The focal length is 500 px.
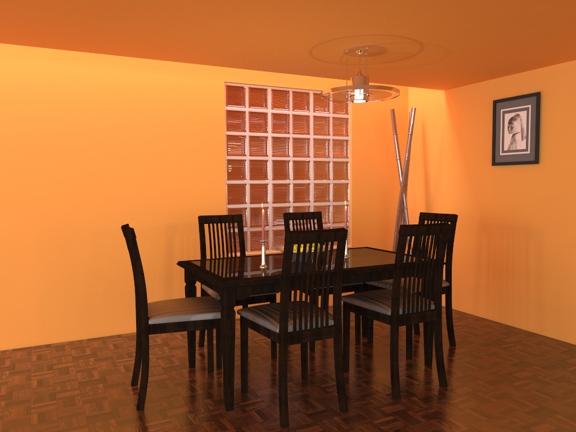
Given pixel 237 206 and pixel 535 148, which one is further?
pixel 237 206

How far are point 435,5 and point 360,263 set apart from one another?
1247 millimetres

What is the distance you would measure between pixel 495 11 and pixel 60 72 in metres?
2.47

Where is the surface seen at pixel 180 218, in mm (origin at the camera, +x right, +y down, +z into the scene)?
(-741, 17, 3448)

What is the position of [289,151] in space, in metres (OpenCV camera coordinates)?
(0.01, -0.50, 3.82)

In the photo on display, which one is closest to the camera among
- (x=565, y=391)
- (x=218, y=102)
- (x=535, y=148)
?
(x=565, y=391)

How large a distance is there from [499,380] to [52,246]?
8.75 feet

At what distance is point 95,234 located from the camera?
3203 mm

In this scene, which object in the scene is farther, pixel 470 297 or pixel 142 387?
pixel 470 297

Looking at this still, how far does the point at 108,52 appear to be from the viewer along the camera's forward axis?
2740 mm

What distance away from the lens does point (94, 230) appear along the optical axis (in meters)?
3.20

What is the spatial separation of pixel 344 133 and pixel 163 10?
7.20ft

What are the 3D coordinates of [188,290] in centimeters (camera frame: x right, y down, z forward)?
(-53, 40, 265)

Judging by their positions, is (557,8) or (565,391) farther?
(565,391)

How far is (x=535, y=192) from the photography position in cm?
324

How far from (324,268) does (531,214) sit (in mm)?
1882

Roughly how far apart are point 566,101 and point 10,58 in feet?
10.9

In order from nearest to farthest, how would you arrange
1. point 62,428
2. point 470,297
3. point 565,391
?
point 62,428
point 565,391
point 470,297

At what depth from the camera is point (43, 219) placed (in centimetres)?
306

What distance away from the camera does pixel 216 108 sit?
352 cm

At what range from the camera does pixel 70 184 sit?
10.2 ft

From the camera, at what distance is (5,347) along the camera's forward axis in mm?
3006

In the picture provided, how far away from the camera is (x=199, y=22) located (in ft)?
7.35
